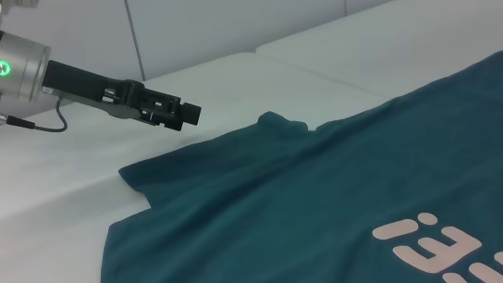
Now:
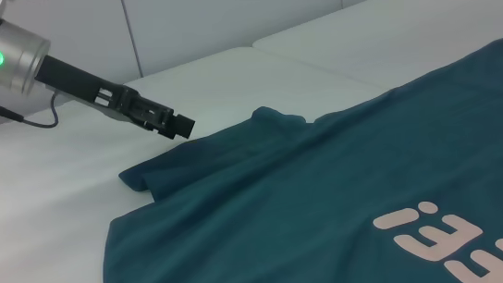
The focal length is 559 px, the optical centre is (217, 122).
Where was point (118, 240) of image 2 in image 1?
[118, 245]
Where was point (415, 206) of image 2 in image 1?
[415, 217]
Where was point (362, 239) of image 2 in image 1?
[362, 249]
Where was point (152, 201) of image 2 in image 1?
[149, 206]
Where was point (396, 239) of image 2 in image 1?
[394, 250]
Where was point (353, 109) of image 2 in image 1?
[355, 117]
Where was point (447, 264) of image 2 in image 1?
[445, 276]
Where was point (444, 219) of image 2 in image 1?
[443, 231]
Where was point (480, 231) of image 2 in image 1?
[479, 244]
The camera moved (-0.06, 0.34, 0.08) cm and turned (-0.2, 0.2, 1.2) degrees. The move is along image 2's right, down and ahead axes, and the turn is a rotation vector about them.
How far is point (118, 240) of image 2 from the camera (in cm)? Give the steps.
Match in image 1: (118, 245)
Lens distortion: small
Corrected for the turn = (118, 245) rotated by (0.2, -0.2, -1.2) degrees = (119, 245)
Disparity in y = 245 - 240 = 5 px, too small to triangulate
Estimated depth: about 45.9 cm
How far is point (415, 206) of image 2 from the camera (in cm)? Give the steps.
Match in image 1: (415, 217)
Lens distortion: small
Corrected for the turn = (415, 217) rotated by (0.2, -0.2, -1.2) degrees = (415, 211)
Disparity in y = 211 - 206 = 5 px, too small to triangulate
Estimated depth: about 42.1 cm
